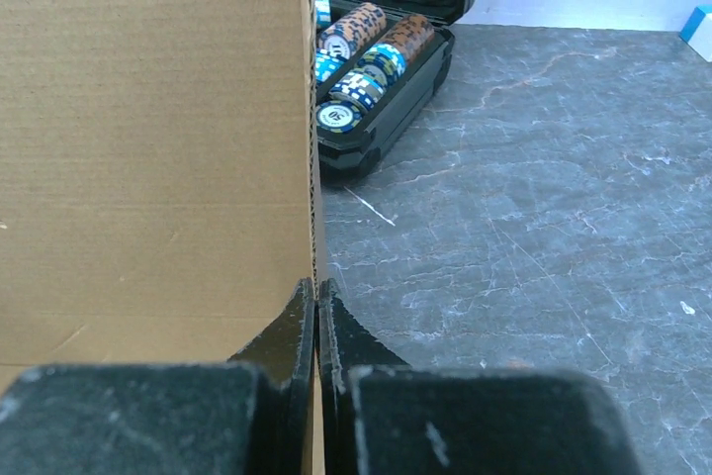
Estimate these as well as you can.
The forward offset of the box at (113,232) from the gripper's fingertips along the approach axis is 3 cm.
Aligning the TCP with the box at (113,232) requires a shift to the left.
